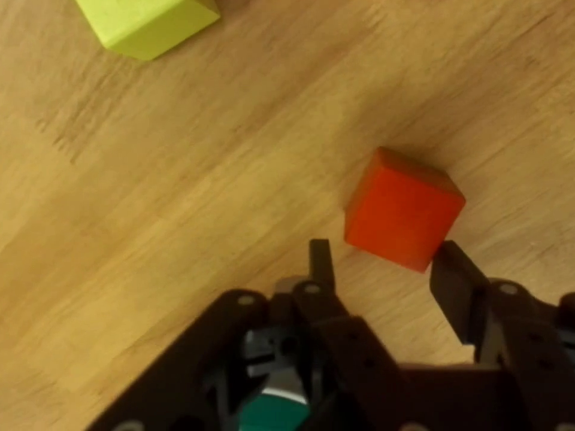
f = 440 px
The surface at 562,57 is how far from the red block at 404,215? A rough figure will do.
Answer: They're about 8 centimetres apart.
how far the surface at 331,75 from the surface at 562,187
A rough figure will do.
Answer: My estimate is 10 centimetres.
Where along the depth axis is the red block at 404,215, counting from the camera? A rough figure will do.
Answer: The depth is 15 centimetres.
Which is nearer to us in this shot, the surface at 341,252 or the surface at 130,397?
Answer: The surface at 130,397 is closer to the camera.
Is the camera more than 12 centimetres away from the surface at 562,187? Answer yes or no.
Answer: yes
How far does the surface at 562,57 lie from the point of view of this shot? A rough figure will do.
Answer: It's 15 centimetres away.
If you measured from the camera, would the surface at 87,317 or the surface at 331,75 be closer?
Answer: The surface at 331,75 is closer to the camera.
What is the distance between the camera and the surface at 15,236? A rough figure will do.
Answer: Looks like 21 centimetres.
